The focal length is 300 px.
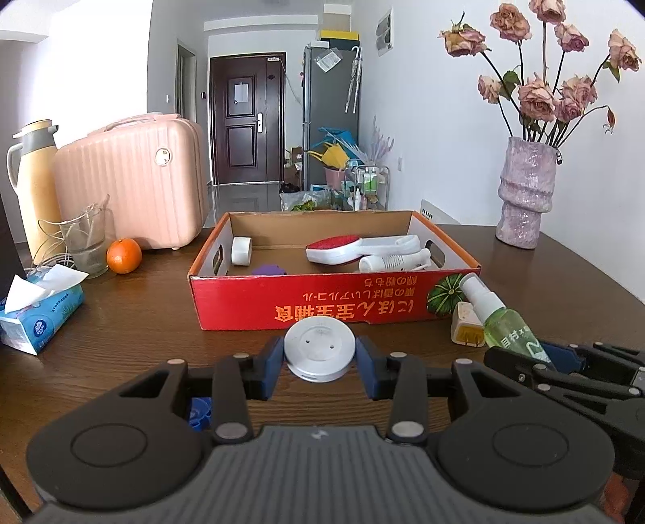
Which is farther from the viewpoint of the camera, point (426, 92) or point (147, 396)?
point (426, 92)

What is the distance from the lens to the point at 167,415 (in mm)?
60

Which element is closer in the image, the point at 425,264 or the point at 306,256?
the point at 425,264

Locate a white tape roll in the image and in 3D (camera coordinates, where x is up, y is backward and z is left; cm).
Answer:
(241, 250), at (2.7, -43.7, 11.8)

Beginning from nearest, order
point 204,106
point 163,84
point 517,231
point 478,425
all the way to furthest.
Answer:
1. point 478,425
2. point 517,231
3. point 163,84
4. point 204,106

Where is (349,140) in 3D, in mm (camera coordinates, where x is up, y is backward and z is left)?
(1115, -2456, -252)

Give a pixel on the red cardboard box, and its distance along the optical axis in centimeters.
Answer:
(306,300), 31.2 centimeters

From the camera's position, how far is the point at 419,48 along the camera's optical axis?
4.337ft

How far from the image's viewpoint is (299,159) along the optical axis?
3771 mm

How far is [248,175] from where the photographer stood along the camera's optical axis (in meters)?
4.614

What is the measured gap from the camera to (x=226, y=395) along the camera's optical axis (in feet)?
0.240

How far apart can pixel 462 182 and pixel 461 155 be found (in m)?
0.122

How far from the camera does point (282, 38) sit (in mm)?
3572

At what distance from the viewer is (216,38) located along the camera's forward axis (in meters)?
3.430

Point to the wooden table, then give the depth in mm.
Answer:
(133, 306), 354 mm

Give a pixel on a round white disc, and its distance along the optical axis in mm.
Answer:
[319,348], 144 mm

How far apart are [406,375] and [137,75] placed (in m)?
2.988

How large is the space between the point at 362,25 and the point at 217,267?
3.112 m

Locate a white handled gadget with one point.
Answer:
(395, 261)

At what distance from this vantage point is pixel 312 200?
9.095 feet

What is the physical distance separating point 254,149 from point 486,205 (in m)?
4.137

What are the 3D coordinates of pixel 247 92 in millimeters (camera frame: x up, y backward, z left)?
(2729, -3987, 1126)
